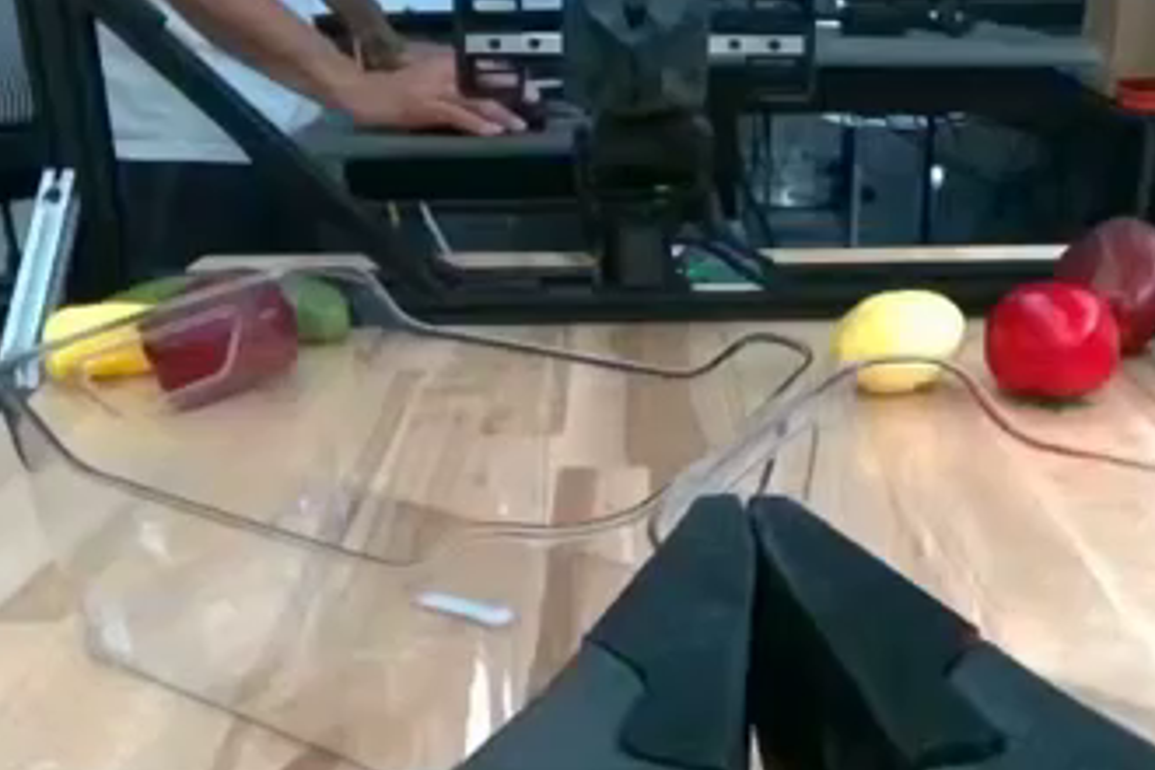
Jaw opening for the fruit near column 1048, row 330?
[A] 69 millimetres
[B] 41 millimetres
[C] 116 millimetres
A
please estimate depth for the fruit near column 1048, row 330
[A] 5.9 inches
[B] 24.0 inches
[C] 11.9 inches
B
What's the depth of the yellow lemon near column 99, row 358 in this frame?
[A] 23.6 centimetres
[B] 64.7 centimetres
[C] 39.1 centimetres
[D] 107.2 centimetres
B
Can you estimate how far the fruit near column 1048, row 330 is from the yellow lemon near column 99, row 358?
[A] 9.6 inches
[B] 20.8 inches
B
